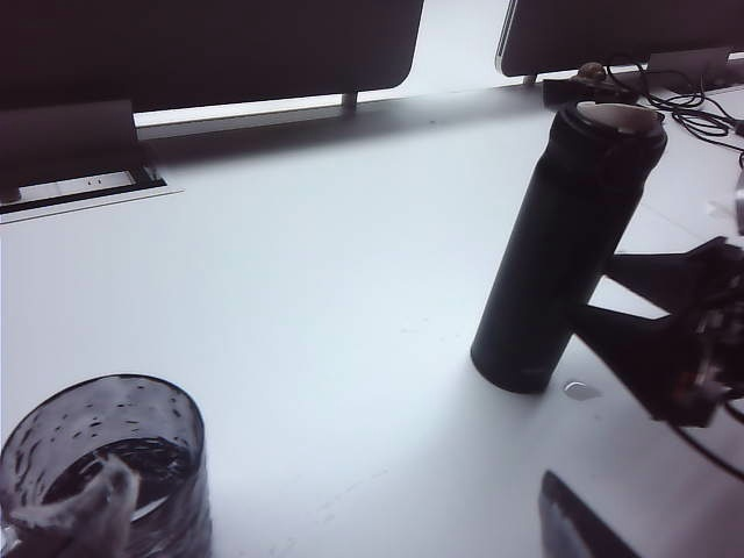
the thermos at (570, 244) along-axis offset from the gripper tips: 23.2 centimetres
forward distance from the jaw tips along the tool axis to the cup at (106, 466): 11.5 centimetres
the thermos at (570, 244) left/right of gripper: Right
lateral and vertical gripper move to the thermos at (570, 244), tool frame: Right: 12.3 centimetres, then down: 5.9 centimetres
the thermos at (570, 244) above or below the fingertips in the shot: Above
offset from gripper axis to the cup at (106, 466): Left: 12.5 centimetres, then down: 12.5 centimetres
